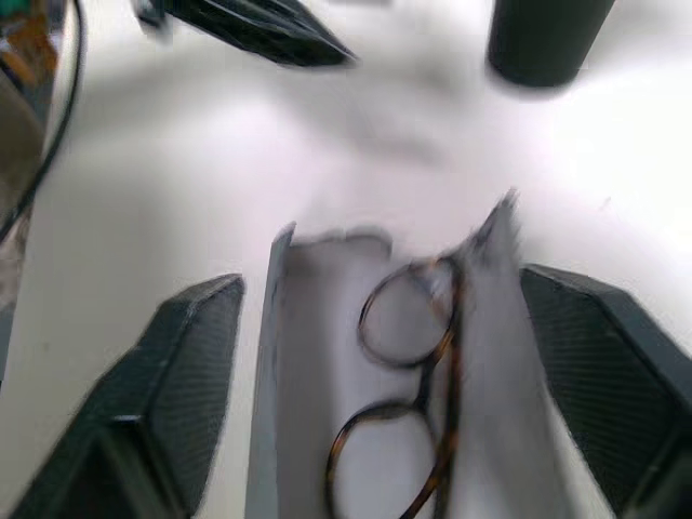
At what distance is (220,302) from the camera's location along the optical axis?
0.281ft

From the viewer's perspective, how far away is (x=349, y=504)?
0.159 metres

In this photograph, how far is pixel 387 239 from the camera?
0.719ft

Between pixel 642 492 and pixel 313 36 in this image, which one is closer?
pixel 642 492

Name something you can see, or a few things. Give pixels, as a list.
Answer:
- tortoiseshell glasses (407, 320)

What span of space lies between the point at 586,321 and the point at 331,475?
0.125m

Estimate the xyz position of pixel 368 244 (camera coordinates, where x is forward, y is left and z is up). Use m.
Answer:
(0.219, -0.014, 0.007)

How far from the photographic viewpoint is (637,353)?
6.3cm

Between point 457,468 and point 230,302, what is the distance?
0.119 meters

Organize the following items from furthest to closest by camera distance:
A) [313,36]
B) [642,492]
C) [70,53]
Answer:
[70,53] > [313,36] > [642,492]

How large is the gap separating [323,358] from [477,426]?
69 mm

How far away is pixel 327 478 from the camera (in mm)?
164

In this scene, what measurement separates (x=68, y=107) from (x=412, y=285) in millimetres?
274

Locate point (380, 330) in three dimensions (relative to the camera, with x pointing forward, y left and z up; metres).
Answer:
(0.194, -0.018, -0.032)

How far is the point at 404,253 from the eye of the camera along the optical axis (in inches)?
8.41

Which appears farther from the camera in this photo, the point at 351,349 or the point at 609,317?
the point at 351,349

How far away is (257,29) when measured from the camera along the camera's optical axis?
17.1cm

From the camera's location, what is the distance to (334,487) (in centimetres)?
16.2
